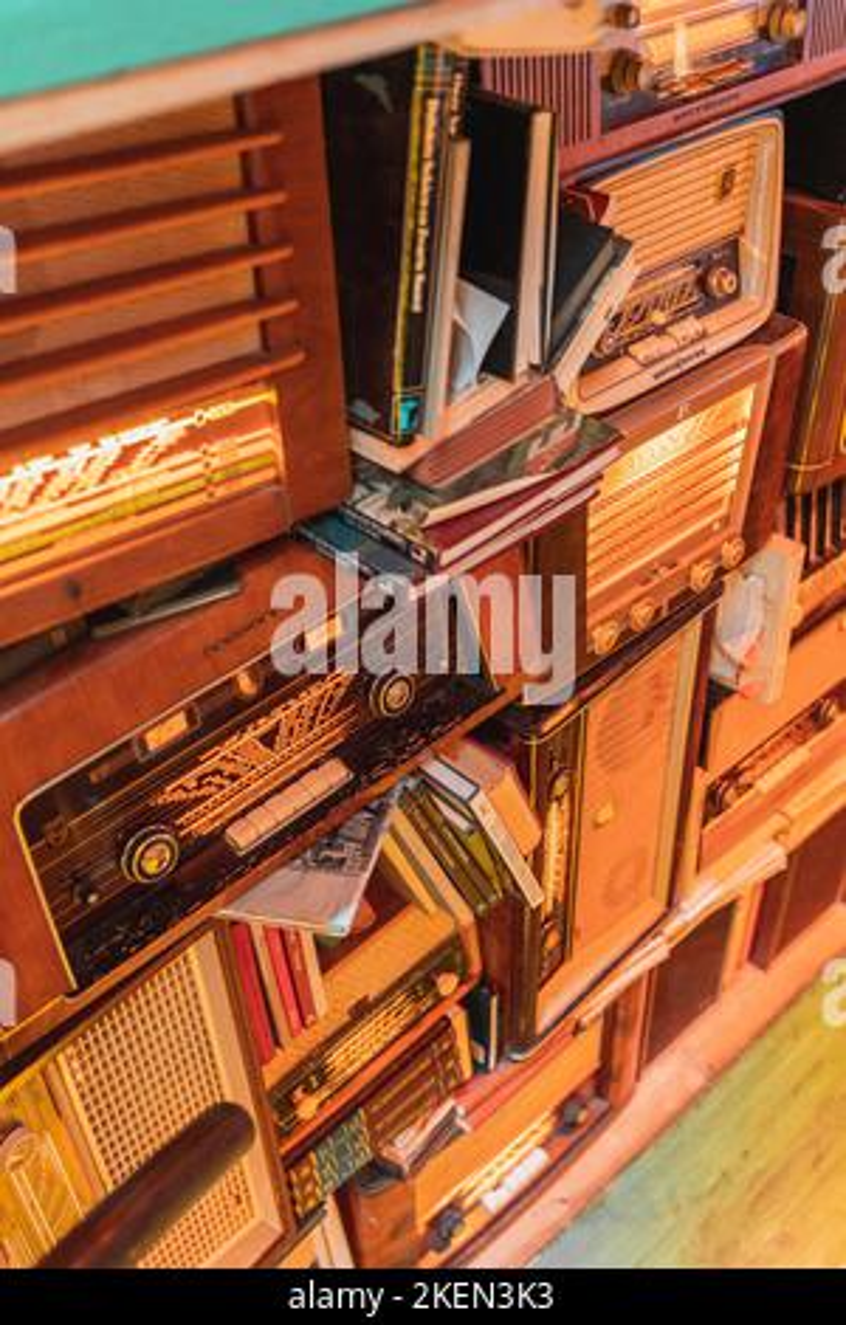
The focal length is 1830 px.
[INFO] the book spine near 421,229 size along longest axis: 0.27 metres.
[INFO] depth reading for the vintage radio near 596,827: 1.92 metres.
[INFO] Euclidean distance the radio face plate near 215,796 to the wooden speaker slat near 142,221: 0.47 metres.
